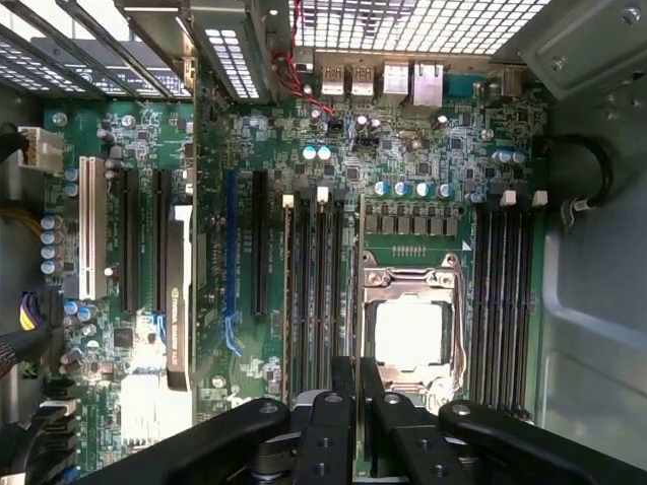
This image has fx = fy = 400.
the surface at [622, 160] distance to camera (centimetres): 20.2
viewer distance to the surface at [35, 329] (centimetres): 19.7
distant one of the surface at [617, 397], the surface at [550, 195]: surface at [550, 195]
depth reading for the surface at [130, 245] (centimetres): 24.3
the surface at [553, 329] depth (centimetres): 25.6
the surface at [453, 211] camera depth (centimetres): 26.0
